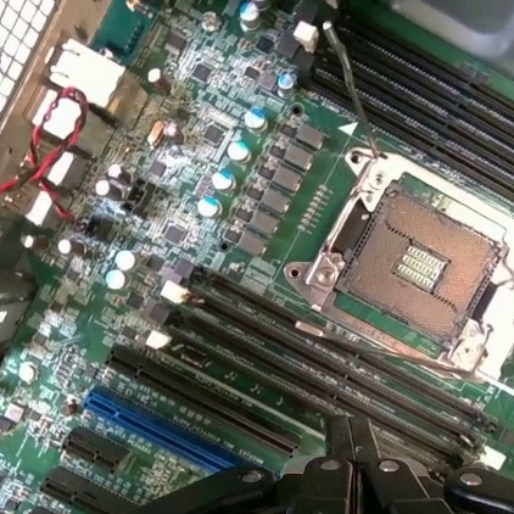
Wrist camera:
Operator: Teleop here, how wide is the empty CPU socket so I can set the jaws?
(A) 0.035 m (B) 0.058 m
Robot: B
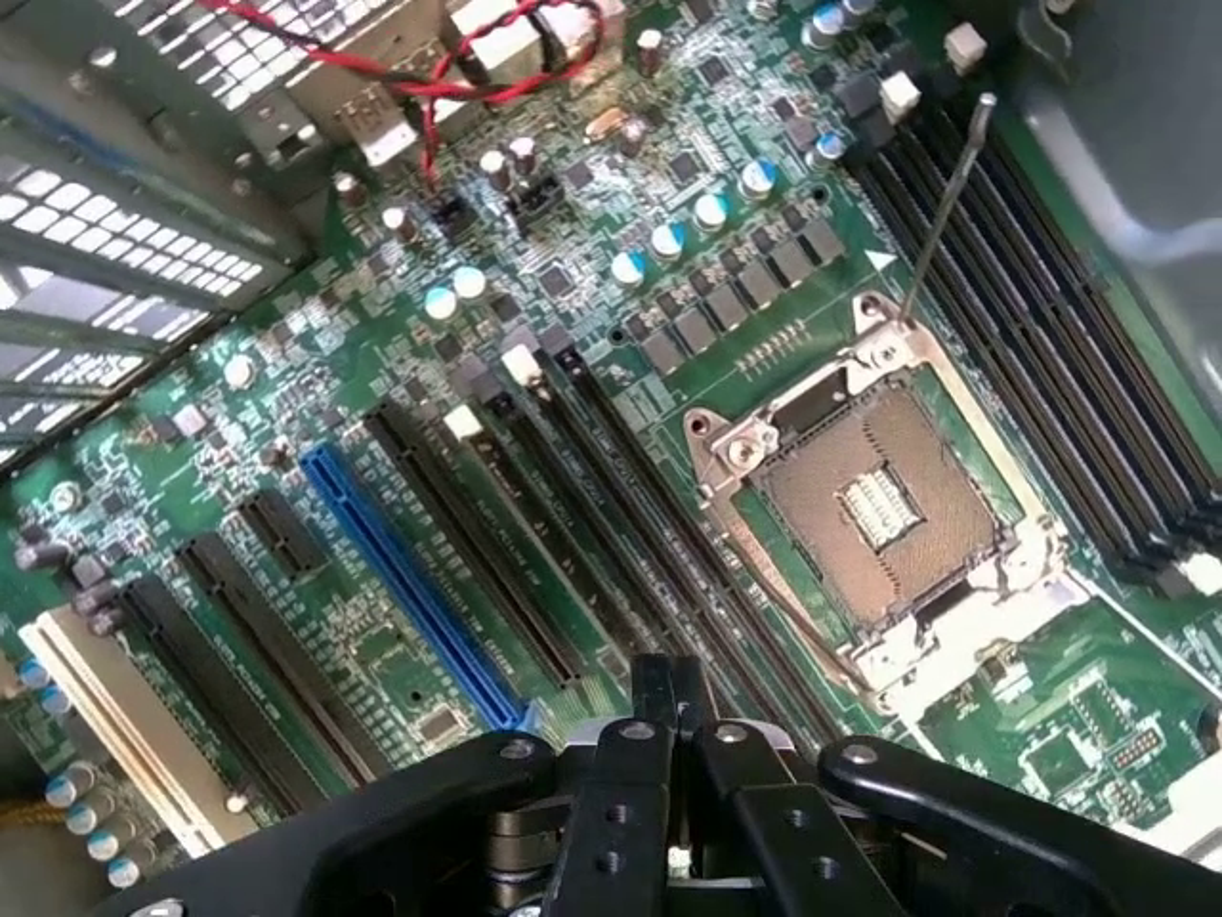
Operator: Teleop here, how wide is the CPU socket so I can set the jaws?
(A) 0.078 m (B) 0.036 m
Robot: A
